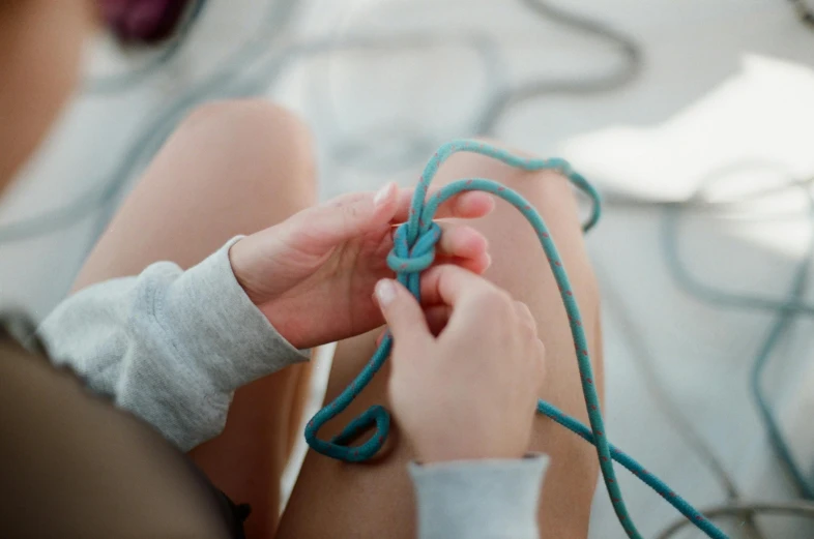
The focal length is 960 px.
(1) Would the knot in rope at pixel [413, 250] make it through a 2 cm-wide passage? (Y/N)
Solution: N
(2) distance from camera to the knot in rope at pixel [413, 250]? Reply in plain English.
Solution: Measured from the camera, the knot in rope at pixel [413, 250] is 60.1 cm away.
